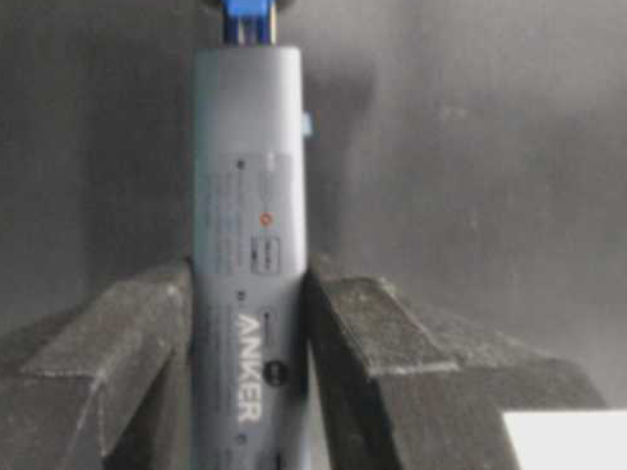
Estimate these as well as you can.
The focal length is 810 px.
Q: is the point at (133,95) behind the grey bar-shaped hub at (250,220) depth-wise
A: yes
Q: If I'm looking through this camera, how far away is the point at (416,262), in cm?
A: 17.2
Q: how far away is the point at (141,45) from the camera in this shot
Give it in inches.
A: 6.7
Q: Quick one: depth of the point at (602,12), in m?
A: 0.181
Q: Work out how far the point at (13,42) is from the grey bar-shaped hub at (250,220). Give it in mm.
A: 70
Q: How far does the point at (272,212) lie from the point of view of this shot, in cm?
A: 13.9
